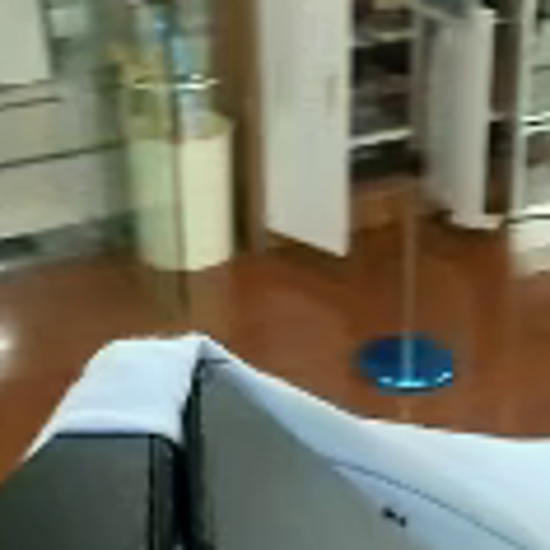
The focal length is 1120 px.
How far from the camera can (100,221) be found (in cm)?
255.2

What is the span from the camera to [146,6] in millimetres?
2286

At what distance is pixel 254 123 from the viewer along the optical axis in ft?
7.84

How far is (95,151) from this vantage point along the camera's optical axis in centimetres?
248.8

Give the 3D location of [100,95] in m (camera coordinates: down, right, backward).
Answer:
(-0.394, -0.382, -2.424)

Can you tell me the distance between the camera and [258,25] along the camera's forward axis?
230.1cm

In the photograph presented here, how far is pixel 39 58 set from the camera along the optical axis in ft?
7.68

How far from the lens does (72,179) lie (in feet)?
8.16

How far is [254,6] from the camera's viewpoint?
2274 mm

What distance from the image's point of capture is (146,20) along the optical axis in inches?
90.35
